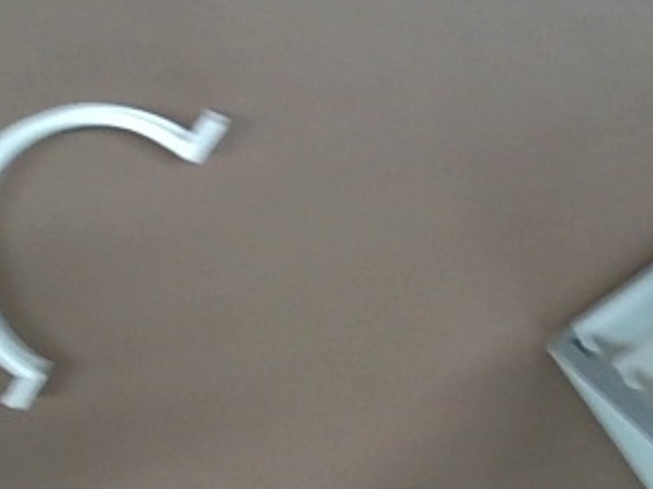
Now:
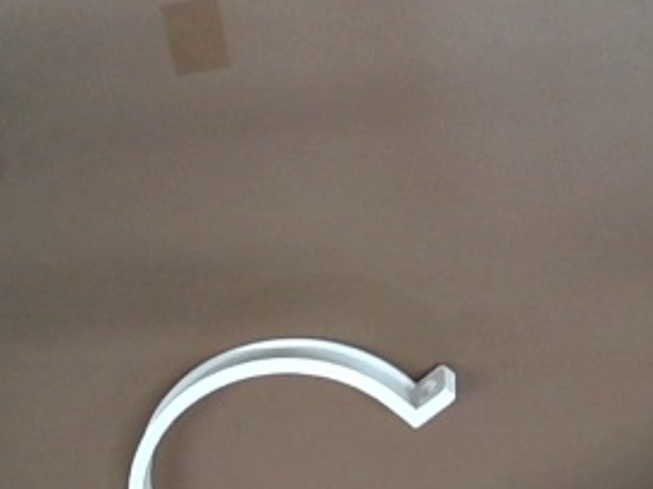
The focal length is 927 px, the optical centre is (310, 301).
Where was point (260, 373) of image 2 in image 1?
[49, 132]
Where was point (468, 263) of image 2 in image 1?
[212, 12]
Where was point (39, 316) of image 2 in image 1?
out of view
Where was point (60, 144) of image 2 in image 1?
out of view
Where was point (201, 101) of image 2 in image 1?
out of view
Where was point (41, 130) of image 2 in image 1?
out of view
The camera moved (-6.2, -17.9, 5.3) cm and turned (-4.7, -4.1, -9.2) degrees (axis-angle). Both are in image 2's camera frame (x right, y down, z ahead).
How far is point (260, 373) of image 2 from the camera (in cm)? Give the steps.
Same point in image 1: (49, 132)
Lens distortion: small
Corrected for the turn = (49, 132) rotated by (4.7, 4.1, 9.2) degrees = (151, 21)
Shift in y = 21 - 373 = -352 px
Pixels from centre = 21 - 301 = -280 px
Depth = (focal length · move down - pixels from centre · move ahead) / shift = (927 · (-17.9) - (-280) · 5.3) / (-352) = (-16593.3 - (-1484)) / (-352) = -15109.3 / (-352) = 42.9 cm
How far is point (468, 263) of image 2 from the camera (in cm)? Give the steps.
Same point in image 1: (212, 12)
Lens distortion: small
Corrected for the turn = (212, 12) rotated by (4.7, 4.1, 9.2) degrees = (331, -79)
Shift in y = -79 - 263 = -342 px
Pixels from centre = -79 - 301 = -380 px
Depth = (focal length · move down - pixels from centre · move ahead) / shift = (927 · (-17.9) - (-380) · 5.3) / (-342) = (-16593.3 - (-2014)) / (-342) = -14579.3 / (-342) = 42.6 cm
